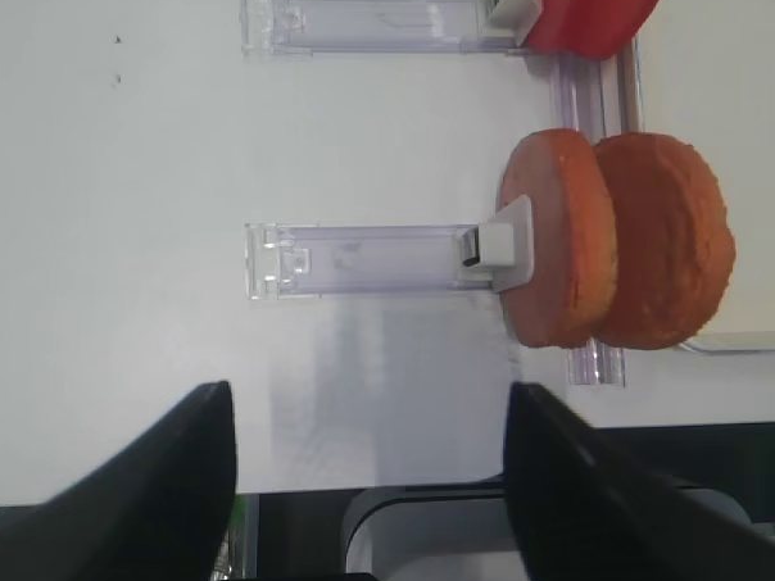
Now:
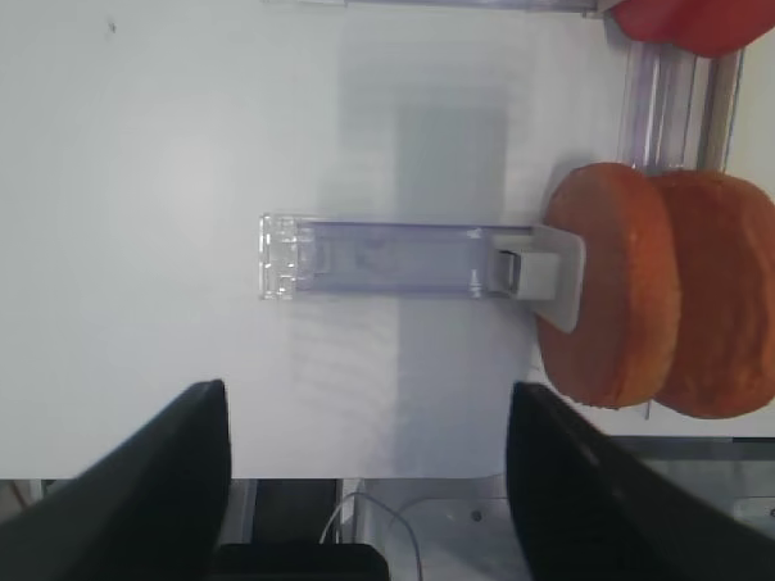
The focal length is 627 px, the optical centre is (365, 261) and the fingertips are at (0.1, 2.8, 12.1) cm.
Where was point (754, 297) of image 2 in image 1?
[677, 205]
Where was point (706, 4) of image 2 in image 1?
[591, 3]
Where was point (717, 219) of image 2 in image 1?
[637, 159]
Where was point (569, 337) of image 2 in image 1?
[528, 287]
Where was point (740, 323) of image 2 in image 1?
[673, 232]
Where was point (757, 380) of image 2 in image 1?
[699, 278]
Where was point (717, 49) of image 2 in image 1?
[611, 45]
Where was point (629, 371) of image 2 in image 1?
[579, 289]
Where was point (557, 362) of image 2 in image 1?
[519, 316]
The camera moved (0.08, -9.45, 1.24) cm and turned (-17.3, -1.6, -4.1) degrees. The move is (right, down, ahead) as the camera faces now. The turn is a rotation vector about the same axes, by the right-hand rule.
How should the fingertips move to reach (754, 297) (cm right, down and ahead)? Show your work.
Same point in image 1: (677, 205)
Lens distortion: small
Corrected for the turn = (677, 205) rotated by (17.3, 1.6, 4.1) degrees = (733, 26)
Disparity in y = 26 - 297 = -271 px
Pixels from centre = 26 - 261 = -235 px
Depth = (focal length × move down - pixels from centre × move ahead) / disparity = (627 × (-9.45) - (-235) × 1.24) / (-271) = (-5925.15 - (-291.4)) / (-271) = -5633.75 / (-271) = 20.8 cm
Right of the camera = (x - centre x) × depth / focal length = (754 - 365) × 20.8 / 627 = 12.9 cm
Down from the camera = (y - centre y) × depth / focal length = (297 - 261) × 20.8 / 627 = 1.2 cm
Offset = (right, down, depth) - fingertips = (12.9, 1.2, 20.8) - (0.1, 2.8, 12.1) = (12.8, -1.6, 8.7) cm
Between the fingers? no
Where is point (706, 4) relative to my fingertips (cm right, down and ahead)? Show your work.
Same point in image 1: (591, 3)
Lens distortion: small
Corrected for the turn = (591, 3) rotated by (17.3, 1.6, 4.1) degrees = (688, -241)
Disparity in y = -241 - 4 = -245 px
Pixels from centre = -241 - 261 = -502 px
Depth = (focal length × move down - pixels from centre × move ahead) / disparity = (627 × (-9.45) - (-502) × 1.24) / (-245) = (-5925.15 - (-622.48)) / (-245) = -5302.67 / (-245) = 21.6 cm
Right of the camera = (x - centre x) × depth / focal length = (706 - 365) × 21.6 / 627 = 11.7 cm
Down from the camera = (y - centre y) × depth / focal length = (4 - 261) × 21.6 / 627 = -8.9 cm
Offset = (right, down, depth) - fingertips = (11.7, -8.9, 21.6) - (0.1, 2.8, 12.1) = (11.6, -11.7, 9.5) cm
Between the fingers? no
